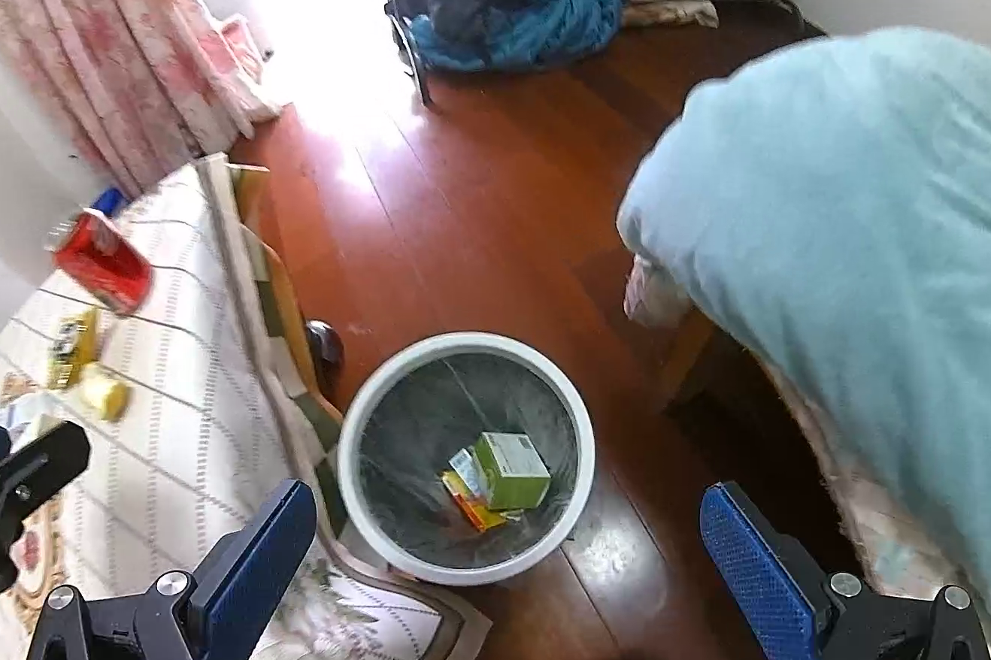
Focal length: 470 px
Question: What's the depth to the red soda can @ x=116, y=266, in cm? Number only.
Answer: 29.7

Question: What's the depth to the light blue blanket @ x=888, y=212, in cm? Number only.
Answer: 18.8

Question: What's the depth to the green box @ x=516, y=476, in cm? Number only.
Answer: 53.7

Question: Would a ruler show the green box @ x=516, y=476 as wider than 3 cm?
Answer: Yes

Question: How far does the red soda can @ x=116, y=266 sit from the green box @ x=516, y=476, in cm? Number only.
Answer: 48.0

